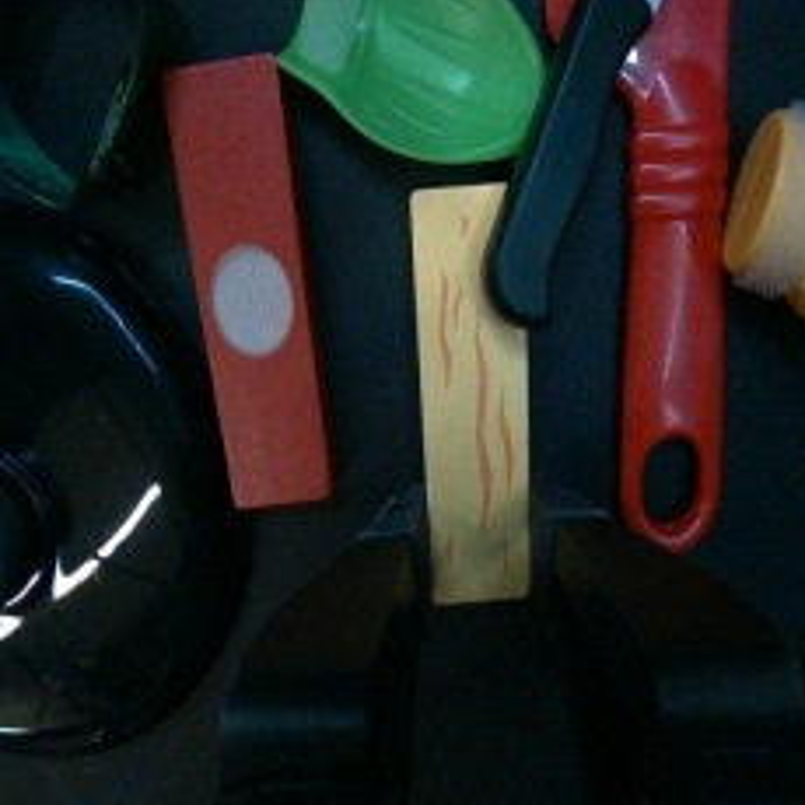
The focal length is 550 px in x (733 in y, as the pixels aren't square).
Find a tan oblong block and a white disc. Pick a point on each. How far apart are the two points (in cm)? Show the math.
Tan oblong block: at (474, 390), depth ≈ 12.4 cm
White disc: at (246, 295), depth ≈ 12.1 cm
Gap across the image ≈ 5.3 cm
Depth gap = 12.4 - 12.1 = 0.3 cm
Straight-line distance = sqrt(gap across the image^2 + depth gap^2) = sqrt(5.3^2 + 0.3^2) = 5.3 cm
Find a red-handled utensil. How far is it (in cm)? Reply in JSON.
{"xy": [656, 330], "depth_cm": 12.3}
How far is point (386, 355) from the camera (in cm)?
13.6
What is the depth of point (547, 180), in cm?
10.8
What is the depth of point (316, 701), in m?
0.071
